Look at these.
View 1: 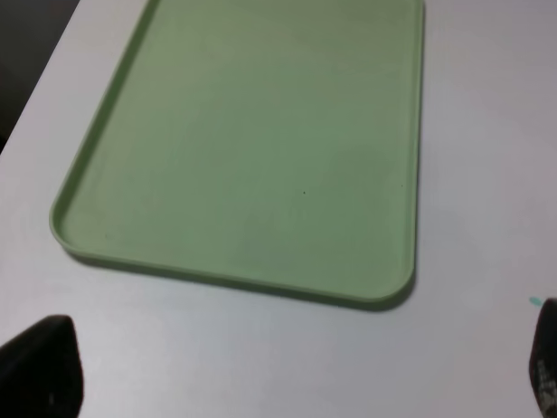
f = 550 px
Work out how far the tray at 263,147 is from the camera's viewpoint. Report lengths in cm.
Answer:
45.5 centimeters
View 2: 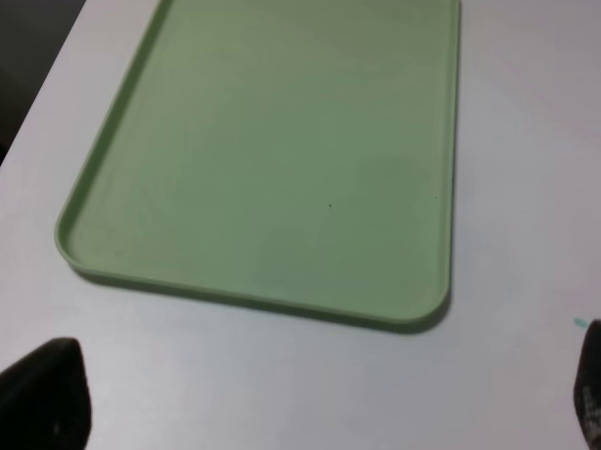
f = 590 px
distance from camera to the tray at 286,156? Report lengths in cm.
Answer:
45.4 centimeters
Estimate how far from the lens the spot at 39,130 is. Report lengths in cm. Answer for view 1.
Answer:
45.7 centimeters
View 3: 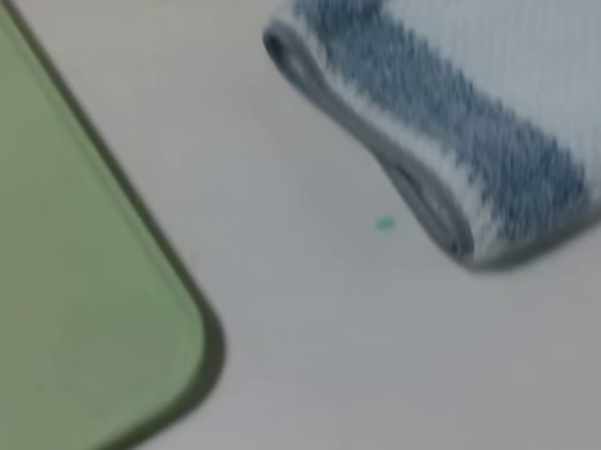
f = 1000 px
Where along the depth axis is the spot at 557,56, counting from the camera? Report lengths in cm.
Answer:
44.6 centimeters
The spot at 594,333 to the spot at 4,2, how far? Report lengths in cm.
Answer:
33.6 centimeters
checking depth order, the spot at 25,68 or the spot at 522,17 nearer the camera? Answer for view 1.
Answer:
the spot at 522,17
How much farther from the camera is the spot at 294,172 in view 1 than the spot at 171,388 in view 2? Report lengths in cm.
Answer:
8.5 centimeters
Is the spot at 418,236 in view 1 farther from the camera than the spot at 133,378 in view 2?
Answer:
yes
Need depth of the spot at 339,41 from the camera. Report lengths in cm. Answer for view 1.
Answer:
53.0 centimeters
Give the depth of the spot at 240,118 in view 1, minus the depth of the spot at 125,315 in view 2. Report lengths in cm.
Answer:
9.0 centimeters
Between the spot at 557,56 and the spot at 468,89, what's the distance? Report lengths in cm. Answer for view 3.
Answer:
4.4 centimeters
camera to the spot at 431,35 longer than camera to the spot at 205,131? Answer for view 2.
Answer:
yes
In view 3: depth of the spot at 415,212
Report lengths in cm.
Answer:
44.2 centimeters
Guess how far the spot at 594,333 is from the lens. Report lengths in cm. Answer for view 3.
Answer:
41.1 centimeters
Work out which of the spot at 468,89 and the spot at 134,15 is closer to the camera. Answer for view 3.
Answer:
the spot at 468,89
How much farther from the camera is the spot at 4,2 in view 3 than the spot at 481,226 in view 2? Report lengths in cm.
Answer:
9.4 centimeters
